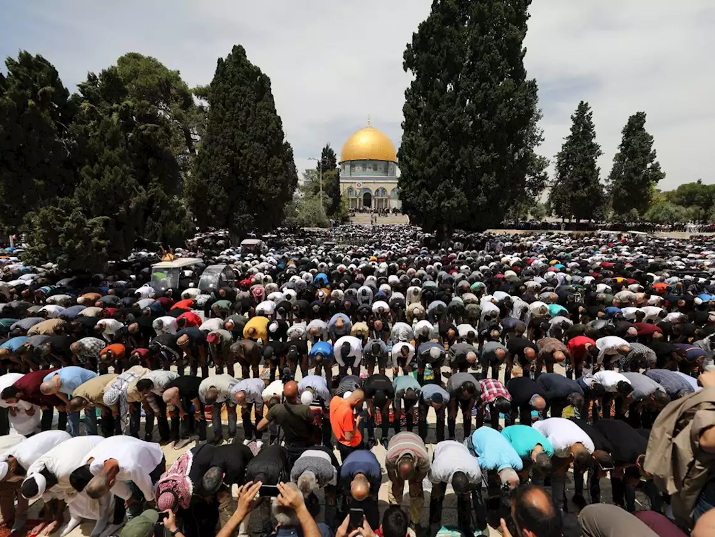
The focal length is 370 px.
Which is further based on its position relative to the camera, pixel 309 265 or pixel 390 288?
pixel 309 265

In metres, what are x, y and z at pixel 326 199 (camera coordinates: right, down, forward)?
(-4.46, -10.11, 54.41)

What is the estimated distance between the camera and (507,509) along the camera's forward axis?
404 centimetres

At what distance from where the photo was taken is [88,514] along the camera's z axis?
13.9ft

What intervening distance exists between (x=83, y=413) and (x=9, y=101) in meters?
15.2

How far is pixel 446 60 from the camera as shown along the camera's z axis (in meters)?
24.5

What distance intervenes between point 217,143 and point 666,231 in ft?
159

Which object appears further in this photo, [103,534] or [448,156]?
[448,156]

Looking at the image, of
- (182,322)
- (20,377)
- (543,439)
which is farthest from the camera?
(182,322)

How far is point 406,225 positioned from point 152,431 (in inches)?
2001

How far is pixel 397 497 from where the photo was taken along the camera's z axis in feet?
13.3

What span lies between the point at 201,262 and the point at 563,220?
40691mm

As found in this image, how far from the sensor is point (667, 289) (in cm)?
1125

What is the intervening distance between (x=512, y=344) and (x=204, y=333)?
6309mm

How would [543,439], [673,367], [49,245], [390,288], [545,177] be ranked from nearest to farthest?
1. [543,439]
2. [673,367]
3. [390,288]
4. [49,245]
5. [545,177]

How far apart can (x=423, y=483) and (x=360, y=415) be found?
1.32 meters

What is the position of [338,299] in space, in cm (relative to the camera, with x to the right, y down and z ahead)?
(-50, 84, 995)

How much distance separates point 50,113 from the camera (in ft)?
52.3

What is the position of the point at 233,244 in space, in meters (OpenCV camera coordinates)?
(-9.47, -1.83, 28.72)

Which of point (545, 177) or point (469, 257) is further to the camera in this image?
point (545, 177)

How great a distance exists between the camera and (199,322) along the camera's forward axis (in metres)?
8.89

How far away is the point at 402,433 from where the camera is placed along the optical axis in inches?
170

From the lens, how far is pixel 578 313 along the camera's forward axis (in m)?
9.74
